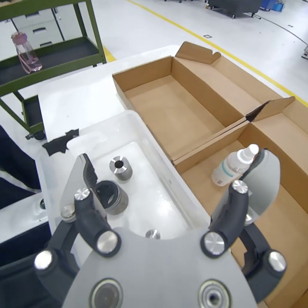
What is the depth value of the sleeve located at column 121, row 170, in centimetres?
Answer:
The depth is 28.0 centimetres.
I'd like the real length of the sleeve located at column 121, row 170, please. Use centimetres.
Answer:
I make the sleeve located at column 121, row 170 about 5.6 centimetres.
